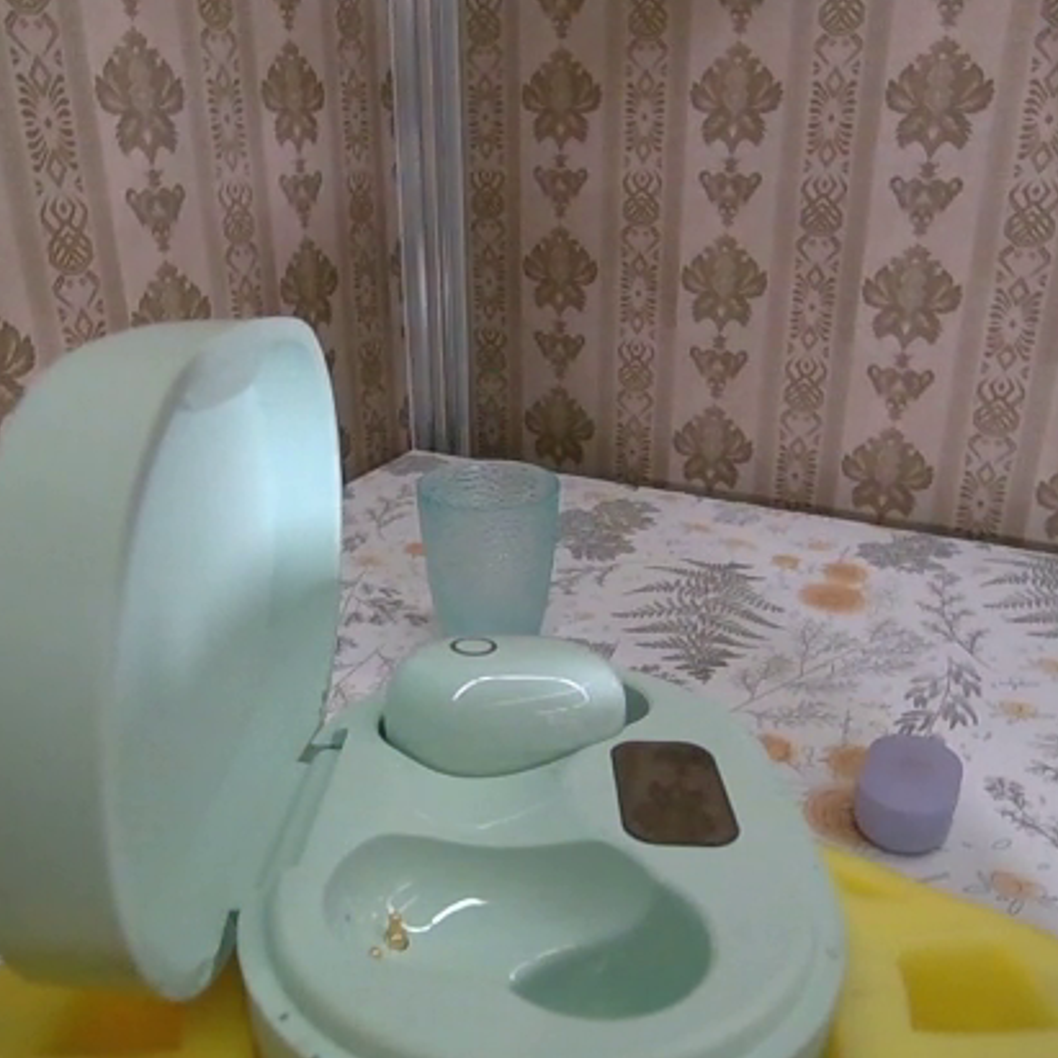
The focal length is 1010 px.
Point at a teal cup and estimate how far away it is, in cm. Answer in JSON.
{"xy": [490, 547], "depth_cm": 51.8}
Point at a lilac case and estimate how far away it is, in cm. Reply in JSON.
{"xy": [907, 796], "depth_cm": 41.0}
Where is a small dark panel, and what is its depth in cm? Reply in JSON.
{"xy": [675, 796], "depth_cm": 7.4}
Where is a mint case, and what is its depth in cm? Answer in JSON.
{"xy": [547, 946], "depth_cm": 6.4}
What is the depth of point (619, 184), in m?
0.795
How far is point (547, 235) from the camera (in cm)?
83.8
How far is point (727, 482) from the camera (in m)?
0.844
